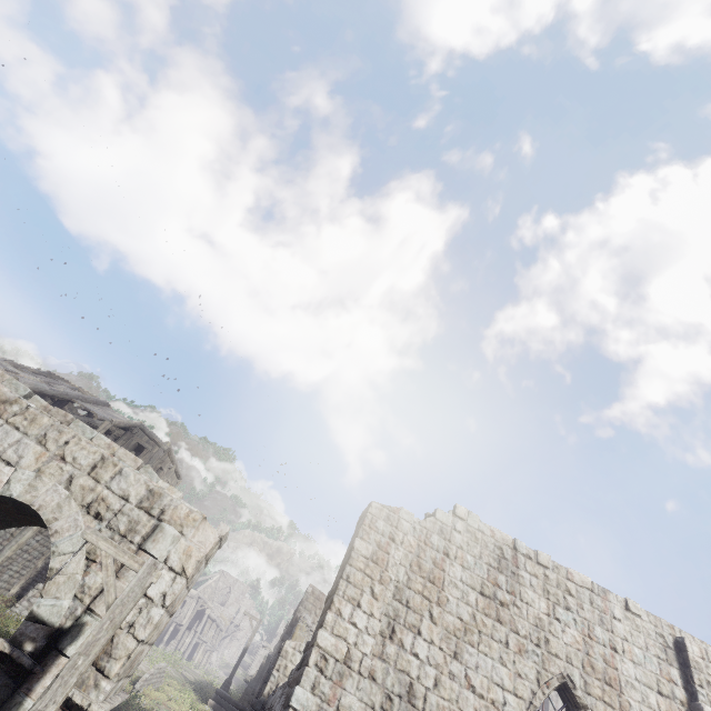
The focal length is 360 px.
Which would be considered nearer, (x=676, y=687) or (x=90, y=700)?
(x=90, y=700)

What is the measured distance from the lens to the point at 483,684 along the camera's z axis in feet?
28.1

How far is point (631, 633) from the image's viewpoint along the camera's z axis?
10062 millimetres

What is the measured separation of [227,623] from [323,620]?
63.8 meters

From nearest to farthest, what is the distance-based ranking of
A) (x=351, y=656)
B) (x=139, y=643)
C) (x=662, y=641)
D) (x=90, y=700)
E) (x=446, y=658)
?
(x=90, y=700), (x=139, y=643), (x=351, y=656), (x=446, y=658), (x=662, y=641)

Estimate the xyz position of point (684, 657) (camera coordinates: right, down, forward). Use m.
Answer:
(9.18, 8.40, 9.91)

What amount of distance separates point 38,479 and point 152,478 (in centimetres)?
230

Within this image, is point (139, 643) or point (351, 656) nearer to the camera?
point (139, 643)

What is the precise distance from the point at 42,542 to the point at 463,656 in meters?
20.0

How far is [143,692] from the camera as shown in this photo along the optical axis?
14.8 m

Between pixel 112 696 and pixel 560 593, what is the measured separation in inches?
450

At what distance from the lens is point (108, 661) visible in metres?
6.84

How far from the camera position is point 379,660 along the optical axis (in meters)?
8.34

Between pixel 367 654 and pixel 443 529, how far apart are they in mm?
3890

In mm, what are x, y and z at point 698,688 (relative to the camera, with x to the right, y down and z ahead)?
(9023, 8760, 9359)

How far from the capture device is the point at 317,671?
7719mm

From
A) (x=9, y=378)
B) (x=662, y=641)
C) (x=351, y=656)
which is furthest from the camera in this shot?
(x=662, y=641)

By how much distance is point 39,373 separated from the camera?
2130 cm

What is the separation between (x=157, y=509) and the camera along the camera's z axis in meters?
8.62

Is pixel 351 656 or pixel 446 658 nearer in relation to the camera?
pixel 351 656

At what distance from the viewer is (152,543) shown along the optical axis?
26.2 feet

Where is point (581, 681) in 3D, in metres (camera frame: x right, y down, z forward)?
(5.75, 8.30, 9.05)

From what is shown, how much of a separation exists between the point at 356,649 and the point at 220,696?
61.4ft
